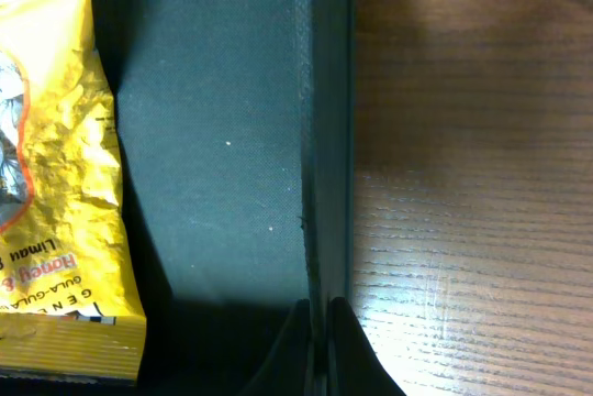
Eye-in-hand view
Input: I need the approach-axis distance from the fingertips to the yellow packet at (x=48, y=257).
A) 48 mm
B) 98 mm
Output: A
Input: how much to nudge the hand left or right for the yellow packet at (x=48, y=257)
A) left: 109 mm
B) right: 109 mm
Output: A
